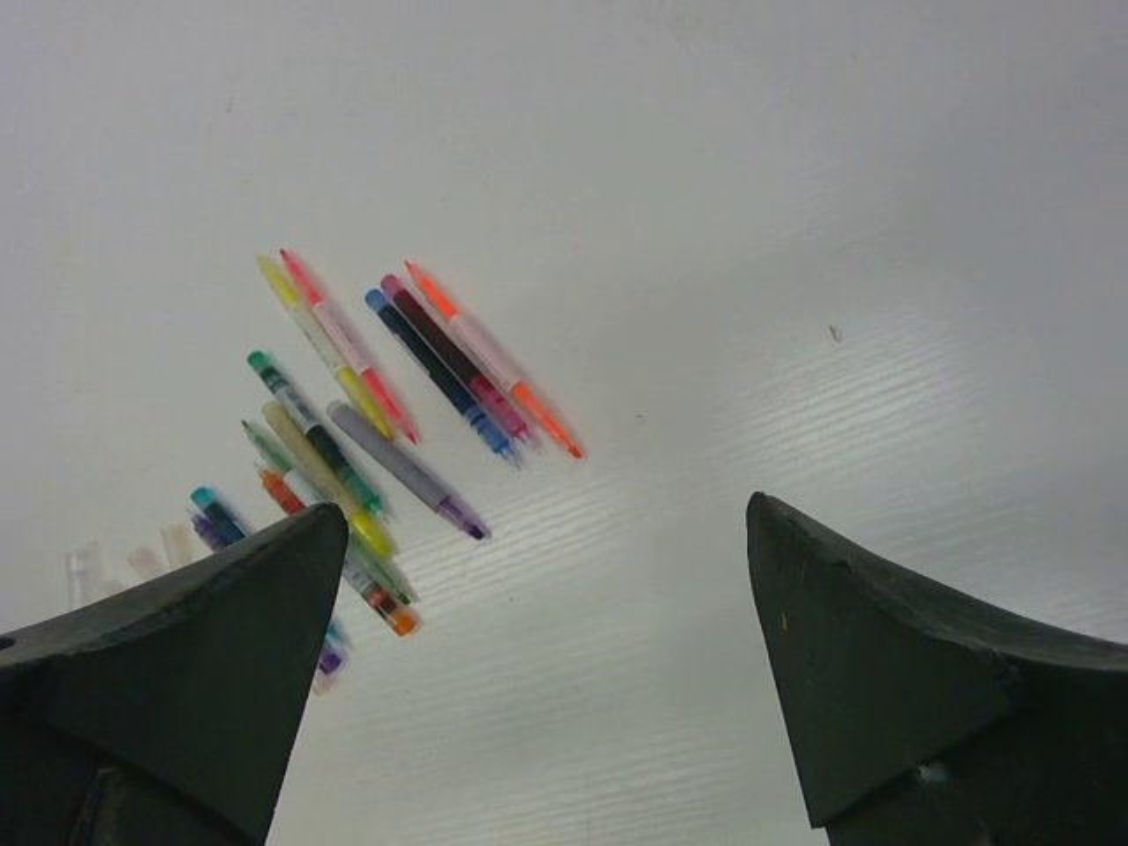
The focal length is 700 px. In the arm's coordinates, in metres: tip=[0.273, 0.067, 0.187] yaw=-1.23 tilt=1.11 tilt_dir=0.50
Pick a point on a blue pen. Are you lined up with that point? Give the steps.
Blue pen: at (441, 374)
Spot straight below the gripper: (668, 546)
Gap right in the image ≈ -0.105 m
Gap up in the image ≈ 0.084 m
Image right, in the arm's axes = (cos(yaw), sin(yaw)) = (cos(-1.23), sin(-1.23)) = (0.334, -0.942)
Image up, in the arm's axes = (-sin(yaw), cos(yaw)) = (0.942, 0.334)
Move = gap right * image right + gap up * image up = -0.105 * (0.334, -0.942) + 0.084 * (0.942, 0.334) = (0.044, 0.127) m
Goal = tip + move = (0.273, 0.067) + (0.044, 0.127) = (0.317, 0.194) m
Length of the move = sqrt(0.044^2 + 0.127^2) = 0.134 m
Lined up (within 0.02 m)? 0.134 >= 0.02, so no
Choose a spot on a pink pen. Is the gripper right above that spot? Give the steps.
Pink pen: at (330, 321)
Spot straight below the gripper: (668, 546)
Gap right in the image ≈ -0.167 m
Gap up in the image ≈ 0.116 m
Image right, in the arm's axes = (cos(yaw), sin(yaw)) = (cos(-1.23), sin(-1.23)) = (0.334, -0.942)
Image up, in the arm's axes = (-sin(yaw), cos(yaw)) = (0.942, 0.334)
Move = gap right * image right + gap up * image up = -0.167 * (0.334, -0.942) + 0.116 * (0.942, 0.334) = (0.053, 0.196) m
Goal = tip + move = (0.273, 0.067) + (0.053, 0.196) = (0.326, 0.263) m
Length of the move = sqrt(0.053^2 + 0.196^2) = 0.203 m
Lined up (within 0.02 m)? 0.203 >= 0.02, so no
